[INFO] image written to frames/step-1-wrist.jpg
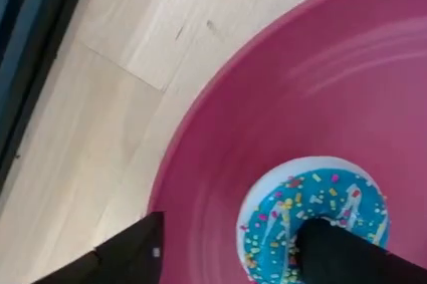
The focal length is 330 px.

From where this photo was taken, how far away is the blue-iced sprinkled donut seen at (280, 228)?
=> ~3.8 inches
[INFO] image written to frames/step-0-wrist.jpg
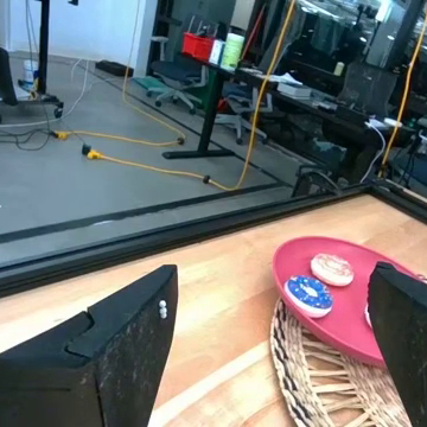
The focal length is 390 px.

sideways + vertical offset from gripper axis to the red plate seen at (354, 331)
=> Right by 3.9 inches / down by 6.9 inches
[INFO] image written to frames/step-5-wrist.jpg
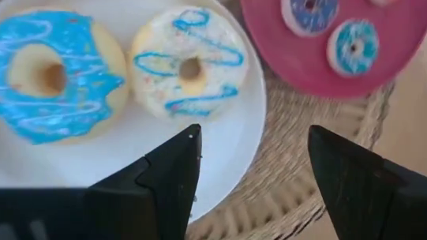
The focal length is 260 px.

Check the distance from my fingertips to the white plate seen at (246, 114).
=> ~3.9 inches
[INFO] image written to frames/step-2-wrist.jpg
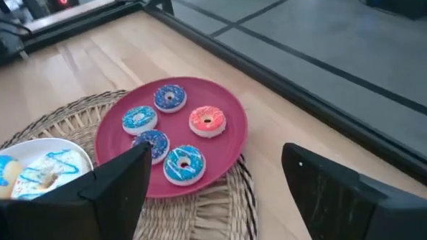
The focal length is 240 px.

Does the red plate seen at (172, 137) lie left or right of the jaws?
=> Left
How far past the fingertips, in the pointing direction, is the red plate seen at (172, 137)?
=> ~7.7 inches
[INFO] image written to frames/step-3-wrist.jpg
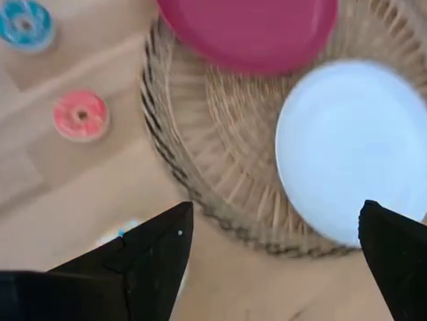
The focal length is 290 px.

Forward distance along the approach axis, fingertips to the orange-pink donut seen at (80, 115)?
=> ~6.3 inches
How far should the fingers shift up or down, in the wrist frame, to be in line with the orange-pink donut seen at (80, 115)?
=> Up by 0.3 inches
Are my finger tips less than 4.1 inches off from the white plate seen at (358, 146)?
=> No
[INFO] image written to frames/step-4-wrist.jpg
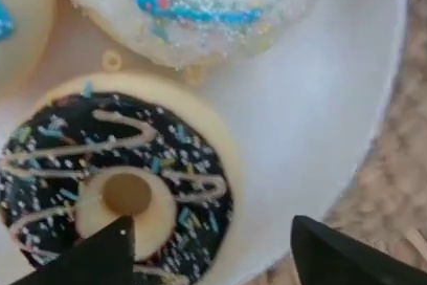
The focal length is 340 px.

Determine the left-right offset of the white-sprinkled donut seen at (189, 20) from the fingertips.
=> Left by 0.4 inches
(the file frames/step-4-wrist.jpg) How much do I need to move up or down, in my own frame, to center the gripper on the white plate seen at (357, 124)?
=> Up by 1.2 inches
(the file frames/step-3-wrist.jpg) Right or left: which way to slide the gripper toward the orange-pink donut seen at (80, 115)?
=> Left
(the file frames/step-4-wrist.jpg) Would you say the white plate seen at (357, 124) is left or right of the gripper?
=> Right
